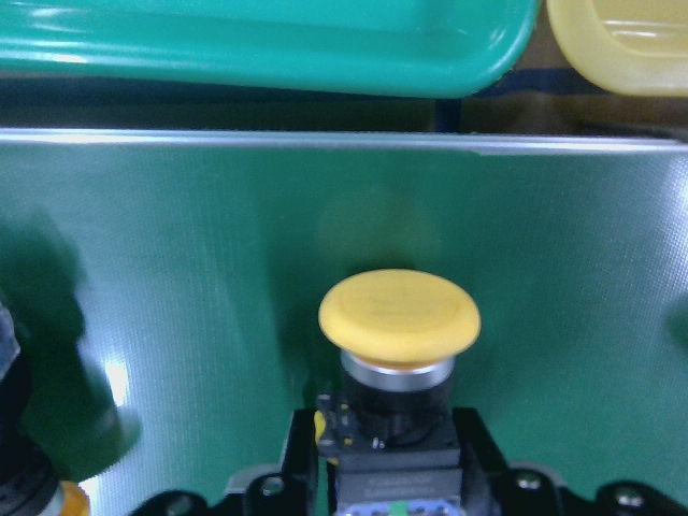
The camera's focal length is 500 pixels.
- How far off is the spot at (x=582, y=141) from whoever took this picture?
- 13.4 centimeters
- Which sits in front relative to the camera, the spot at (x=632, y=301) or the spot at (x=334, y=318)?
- the spot at (x=334, y=318)
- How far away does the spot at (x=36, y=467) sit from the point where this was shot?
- 14.0 centimeters
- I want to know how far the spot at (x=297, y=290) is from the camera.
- 13.8 centimeters
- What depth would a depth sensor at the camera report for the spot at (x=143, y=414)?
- 14.8 centimeters
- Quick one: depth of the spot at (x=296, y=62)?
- 15.9 centimeters
